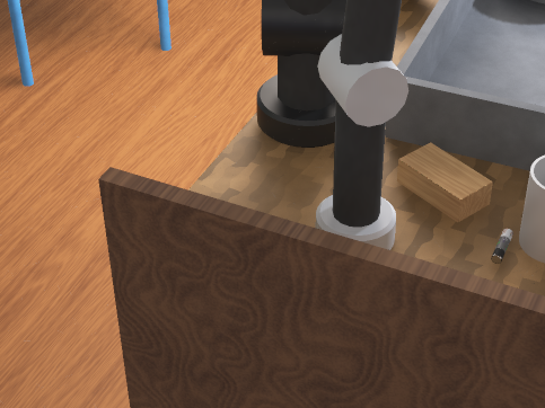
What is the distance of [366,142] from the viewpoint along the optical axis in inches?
40.06

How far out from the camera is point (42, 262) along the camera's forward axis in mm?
2425

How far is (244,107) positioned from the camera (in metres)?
2.873

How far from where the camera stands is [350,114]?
0.979 meters

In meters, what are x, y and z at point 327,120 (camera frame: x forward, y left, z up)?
(1.220, -0.059, 0.090)

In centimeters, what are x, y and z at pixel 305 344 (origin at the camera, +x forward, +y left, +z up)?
(103.7, -3.0, -12.8)

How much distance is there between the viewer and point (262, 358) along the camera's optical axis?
1077 millimetres

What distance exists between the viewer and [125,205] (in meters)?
1.036

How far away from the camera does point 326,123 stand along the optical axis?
122.0cm

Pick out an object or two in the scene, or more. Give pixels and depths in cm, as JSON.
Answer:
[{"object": "battery", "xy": [502, 246], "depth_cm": 109.2}, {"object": "block", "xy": [444, 182], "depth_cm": 114.1}]

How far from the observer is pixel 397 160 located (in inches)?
48.01
